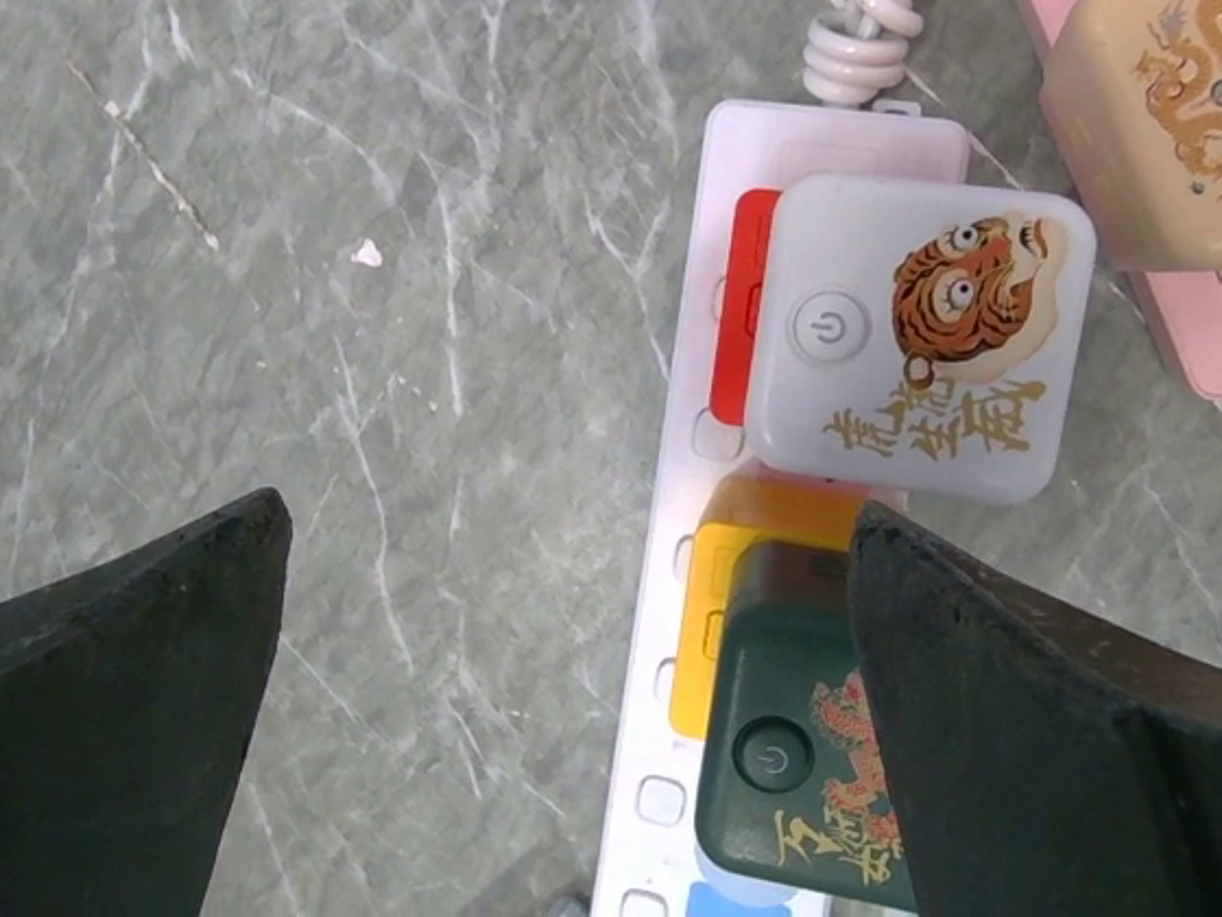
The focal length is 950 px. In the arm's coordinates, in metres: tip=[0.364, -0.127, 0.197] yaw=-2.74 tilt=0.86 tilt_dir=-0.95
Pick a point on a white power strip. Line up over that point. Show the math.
White power strip: pixel (775, 143)
Going straight down, the gripper lands at: (711, 430)
Offset right in the picture ~ 0.019 m
Offset up in the picture ~ 0.088 m
Picture right, in the arm's axes = (cos(yaw), sin(yaw)) = (cos(-2.74), sin(-2.74)) = (-0.920, -0.391)
Picture up, in the arm's axes = (-sin(yaw), cos(yaw)) = (0.391, -0.920)
Move = offset right * picture right + offset up * picture up = 0.019 * (-0.920, -0.391) + 0.088 * (0.391, -0.920) = (0.017, -0.088) m
Target = tip + move = (0.364, -0.127) + (0.017, -0.088) = (0.381, -0.215) m
Length of the move = sqrt(0.017**2 + (-0.088)**2) = 0.090 m
Lined up before moving (within 0.02 m)? 0.090 >= 0.02, so no
